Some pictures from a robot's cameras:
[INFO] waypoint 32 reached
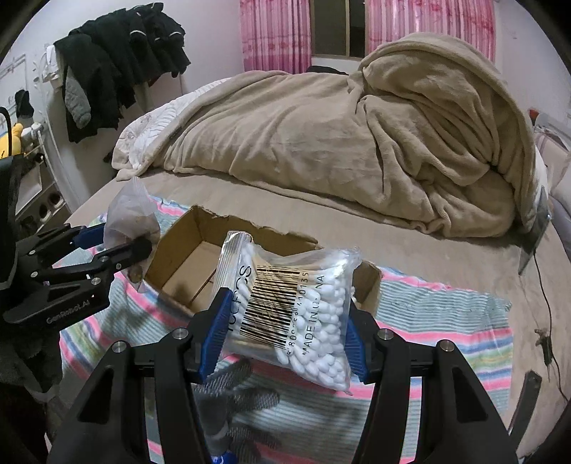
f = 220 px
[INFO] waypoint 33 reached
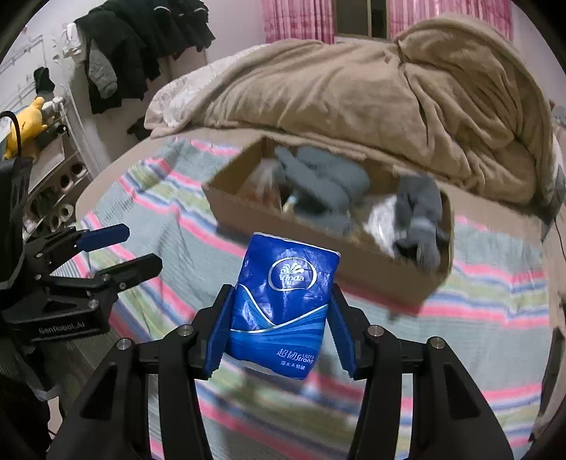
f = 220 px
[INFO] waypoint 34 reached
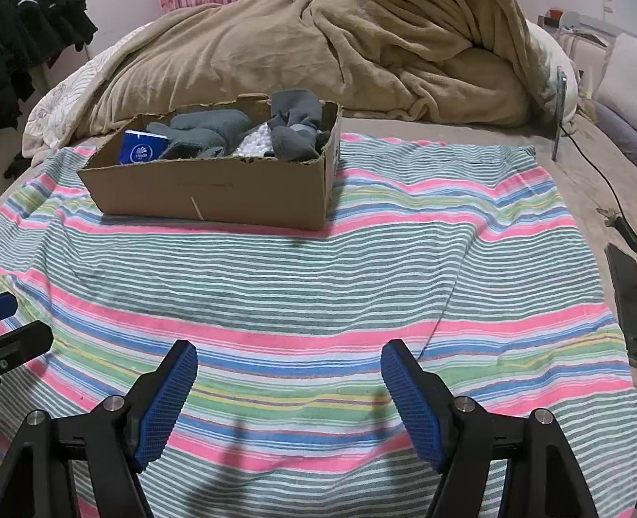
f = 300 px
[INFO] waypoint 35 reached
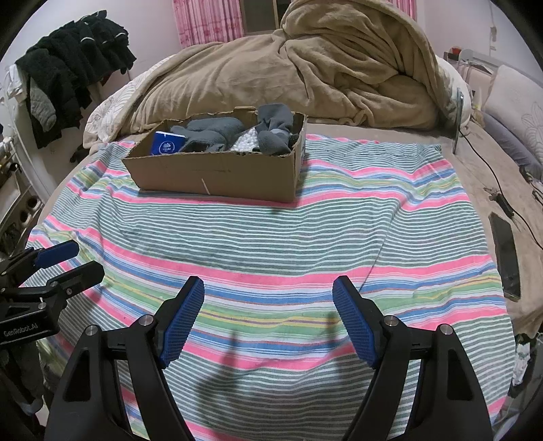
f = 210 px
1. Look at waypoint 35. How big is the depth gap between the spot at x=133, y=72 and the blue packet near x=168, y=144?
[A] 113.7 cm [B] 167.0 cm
[A]
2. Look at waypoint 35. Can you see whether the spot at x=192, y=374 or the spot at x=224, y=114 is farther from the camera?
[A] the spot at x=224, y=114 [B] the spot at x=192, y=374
[A]
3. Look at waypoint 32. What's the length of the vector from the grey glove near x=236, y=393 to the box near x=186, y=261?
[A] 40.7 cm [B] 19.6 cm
[B]
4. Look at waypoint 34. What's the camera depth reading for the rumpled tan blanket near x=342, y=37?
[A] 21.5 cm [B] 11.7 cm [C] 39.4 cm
[C]
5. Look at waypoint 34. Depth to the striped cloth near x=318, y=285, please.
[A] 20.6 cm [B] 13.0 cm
[A]
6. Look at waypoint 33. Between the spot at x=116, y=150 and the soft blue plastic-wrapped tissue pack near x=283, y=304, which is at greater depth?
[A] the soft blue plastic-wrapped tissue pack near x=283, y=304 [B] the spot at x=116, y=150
[B]
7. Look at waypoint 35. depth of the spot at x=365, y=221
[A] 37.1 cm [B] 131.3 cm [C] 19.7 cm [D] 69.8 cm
[C]
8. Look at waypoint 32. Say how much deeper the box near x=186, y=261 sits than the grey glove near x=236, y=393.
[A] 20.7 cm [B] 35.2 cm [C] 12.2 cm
[C]
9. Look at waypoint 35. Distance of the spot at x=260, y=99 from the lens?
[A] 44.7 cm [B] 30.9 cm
[A]
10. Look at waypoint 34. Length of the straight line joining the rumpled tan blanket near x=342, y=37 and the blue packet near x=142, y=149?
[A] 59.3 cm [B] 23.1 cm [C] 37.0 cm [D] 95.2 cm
[C]
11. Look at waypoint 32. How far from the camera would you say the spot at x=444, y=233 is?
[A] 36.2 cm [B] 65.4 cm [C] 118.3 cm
[A]
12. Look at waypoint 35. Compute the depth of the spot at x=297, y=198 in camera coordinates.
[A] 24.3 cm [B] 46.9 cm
[A]
